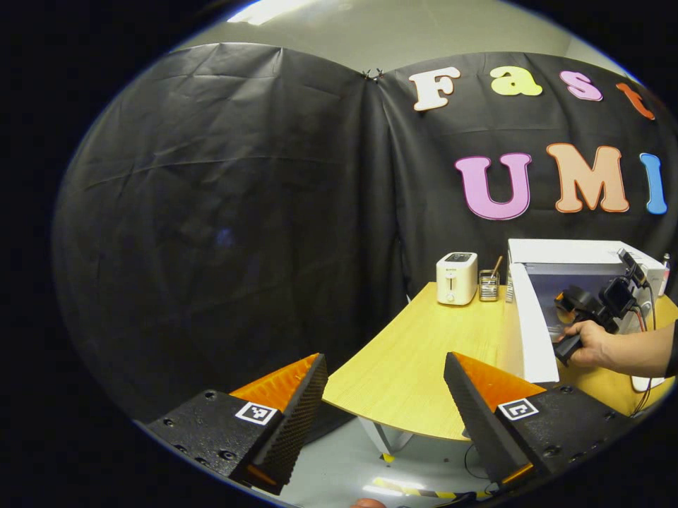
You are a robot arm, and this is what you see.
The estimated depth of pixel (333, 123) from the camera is sixty-eight centimetres.
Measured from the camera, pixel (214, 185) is forty-four centimetres away.
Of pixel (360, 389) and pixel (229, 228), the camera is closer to pixel (360, 389).
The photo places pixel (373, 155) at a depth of eighty-seven centimetres.
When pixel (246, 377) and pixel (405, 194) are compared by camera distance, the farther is pixel (405, 194).
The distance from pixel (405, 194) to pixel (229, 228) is seventy-five centimetres.
